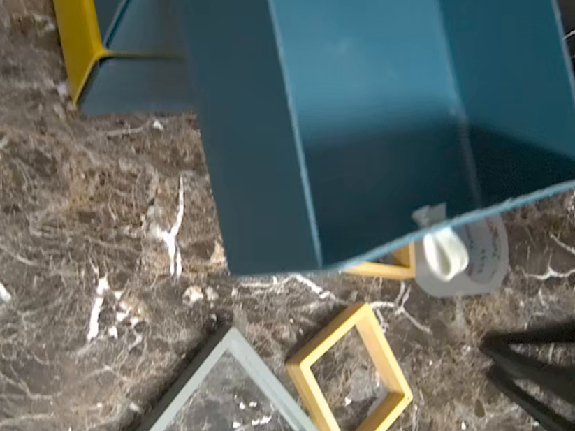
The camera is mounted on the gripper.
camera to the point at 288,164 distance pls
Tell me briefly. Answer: Close to 0.150 m.
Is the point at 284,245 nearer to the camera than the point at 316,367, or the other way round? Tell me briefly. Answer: The point at 284,245, it seems.
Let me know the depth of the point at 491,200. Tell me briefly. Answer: Its depth is about 0.293 m.
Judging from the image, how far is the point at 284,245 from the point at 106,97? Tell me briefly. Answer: Approximately 0.199 m.
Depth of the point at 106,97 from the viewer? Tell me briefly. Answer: The point at 106,97 sits about 0.296 m away.
